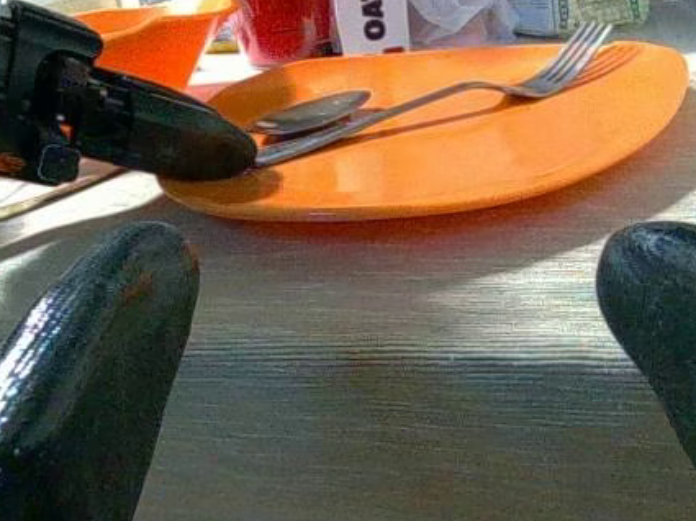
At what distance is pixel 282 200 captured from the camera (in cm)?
21.1

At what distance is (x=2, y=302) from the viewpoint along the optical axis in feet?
0.657

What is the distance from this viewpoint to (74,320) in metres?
0.070

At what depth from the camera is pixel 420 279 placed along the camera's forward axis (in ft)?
0.579

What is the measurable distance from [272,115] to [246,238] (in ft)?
0.361

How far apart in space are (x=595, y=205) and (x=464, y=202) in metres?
0.047

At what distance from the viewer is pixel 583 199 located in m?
0.203

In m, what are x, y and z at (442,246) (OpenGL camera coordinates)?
(0.027, 0.004, -0.190)

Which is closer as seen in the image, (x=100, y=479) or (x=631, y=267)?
(x=100, y=479)

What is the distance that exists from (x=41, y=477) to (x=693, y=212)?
0.181m

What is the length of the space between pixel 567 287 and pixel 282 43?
1.153 feet

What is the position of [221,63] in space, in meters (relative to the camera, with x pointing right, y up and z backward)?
(-0.099, 0.155, -0.511)

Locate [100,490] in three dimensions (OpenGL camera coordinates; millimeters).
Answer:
(-25, -23, -70)

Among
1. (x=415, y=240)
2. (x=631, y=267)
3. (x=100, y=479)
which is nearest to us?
(x=100, y=479)

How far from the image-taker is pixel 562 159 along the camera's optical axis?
21.2 centimetres

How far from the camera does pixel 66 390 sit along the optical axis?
6.3 centimetres

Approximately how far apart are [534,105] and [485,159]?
0.064m

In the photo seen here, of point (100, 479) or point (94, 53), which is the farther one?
point (94, 53)

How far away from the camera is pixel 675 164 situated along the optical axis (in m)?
0.216

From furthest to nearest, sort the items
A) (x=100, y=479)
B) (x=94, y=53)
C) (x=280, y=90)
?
(x=280, y=90)
(x=94, y=53)
(x=100, y=479)

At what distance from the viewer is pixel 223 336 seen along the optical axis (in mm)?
167

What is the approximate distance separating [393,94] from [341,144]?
66 millimetres

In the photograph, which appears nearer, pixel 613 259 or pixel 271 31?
pixel 613 259
